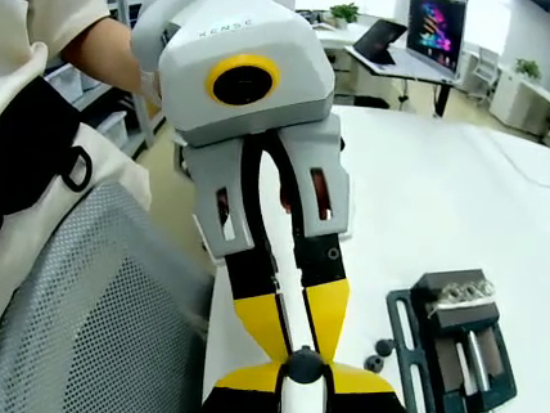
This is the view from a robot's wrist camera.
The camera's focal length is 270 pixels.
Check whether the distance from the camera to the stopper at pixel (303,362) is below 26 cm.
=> yes
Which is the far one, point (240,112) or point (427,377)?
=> point (427,377)
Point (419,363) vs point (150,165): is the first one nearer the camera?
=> yes
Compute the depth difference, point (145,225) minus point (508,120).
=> approx. -223.5 cm
